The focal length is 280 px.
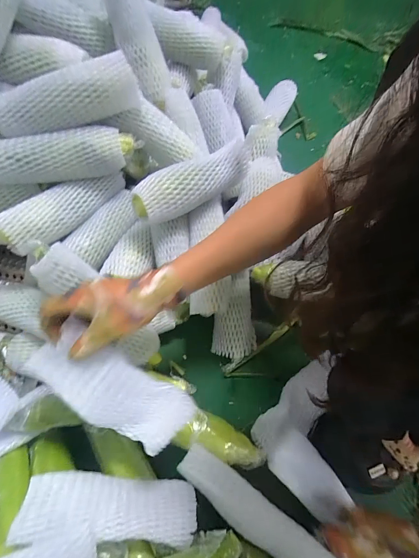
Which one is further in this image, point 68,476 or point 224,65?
point 224,65

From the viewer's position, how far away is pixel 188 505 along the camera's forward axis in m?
0.364

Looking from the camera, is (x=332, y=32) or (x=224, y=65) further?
(x=332, y=32)

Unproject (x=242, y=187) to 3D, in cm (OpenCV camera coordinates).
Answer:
(6.0, -17.0, 51.2)

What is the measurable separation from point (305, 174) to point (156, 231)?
24.5 centimetres

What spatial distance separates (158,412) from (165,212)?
266 mm

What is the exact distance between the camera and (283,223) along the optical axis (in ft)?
1.072

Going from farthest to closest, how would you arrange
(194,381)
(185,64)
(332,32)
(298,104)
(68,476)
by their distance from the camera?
(332,32)
(298,104)
(185,64)
(194,381)
(68,476)

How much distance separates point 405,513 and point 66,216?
0.691 metres

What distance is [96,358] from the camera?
0.305 metres

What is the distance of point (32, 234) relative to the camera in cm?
38.4

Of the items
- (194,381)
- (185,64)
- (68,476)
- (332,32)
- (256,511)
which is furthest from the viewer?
(332,32)

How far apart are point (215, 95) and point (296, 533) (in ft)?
2.333

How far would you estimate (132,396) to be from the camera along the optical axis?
12.59 inches

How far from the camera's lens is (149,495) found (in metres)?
0.357

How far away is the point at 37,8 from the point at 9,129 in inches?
8.02

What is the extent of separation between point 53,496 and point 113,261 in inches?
11.33

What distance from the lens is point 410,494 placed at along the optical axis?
45.0cm

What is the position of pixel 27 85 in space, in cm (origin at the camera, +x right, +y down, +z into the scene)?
(-25.2, -26.9, 37.4)

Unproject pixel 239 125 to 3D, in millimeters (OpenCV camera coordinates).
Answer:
(71, -359, 647)

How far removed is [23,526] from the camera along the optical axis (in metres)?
0.267

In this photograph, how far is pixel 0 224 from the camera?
1.208 ft

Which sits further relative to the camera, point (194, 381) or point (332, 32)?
point (332, 32)
